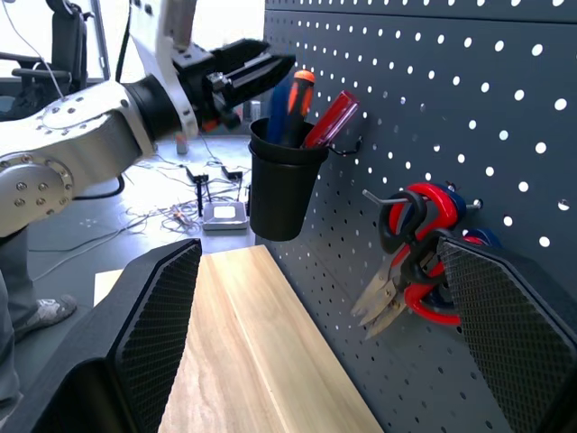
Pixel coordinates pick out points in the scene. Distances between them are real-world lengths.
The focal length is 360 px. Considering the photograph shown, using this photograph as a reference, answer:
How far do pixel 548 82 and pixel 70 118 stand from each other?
0.925 feet

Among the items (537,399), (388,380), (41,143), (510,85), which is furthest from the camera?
(388,380)

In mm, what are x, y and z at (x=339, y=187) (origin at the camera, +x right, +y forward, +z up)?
(58, 377, 31)

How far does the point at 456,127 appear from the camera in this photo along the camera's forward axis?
22.8 cm

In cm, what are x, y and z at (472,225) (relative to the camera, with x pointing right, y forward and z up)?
(12.0, 22.6, -0.5)

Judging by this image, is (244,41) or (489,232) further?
(244,41)

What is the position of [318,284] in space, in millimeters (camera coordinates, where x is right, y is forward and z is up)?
(45, 472, -90)

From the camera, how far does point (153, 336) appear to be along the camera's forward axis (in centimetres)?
7.0

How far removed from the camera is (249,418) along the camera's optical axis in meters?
0.373

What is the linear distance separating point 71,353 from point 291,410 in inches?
14.87

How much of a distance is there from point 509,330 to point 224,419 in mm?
369

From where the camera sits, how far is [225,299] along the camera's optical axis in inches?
20.81

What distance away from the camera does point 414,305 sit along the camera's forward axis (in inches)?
9.60

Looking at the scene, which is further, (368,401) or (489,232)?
(368,401)

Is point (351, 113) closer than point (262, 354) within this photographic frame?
Yes

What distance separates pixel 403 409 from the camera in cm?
33.6

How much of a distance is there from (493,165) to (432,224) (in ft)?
0.160

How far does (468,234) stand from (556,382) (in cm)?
16.4

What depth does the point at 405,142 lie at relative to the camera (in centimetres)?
27.2

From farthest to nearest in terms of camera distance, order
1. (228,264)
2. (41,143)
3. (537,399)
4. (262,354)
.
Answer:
(228,264) → (262,354) → (41,143) → (537,399)

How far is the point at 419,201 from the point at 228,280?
0.405m

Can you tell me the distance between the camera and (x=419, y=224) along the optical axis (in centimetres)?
22.2

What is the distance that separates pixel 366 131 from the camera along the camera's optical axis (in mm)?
316
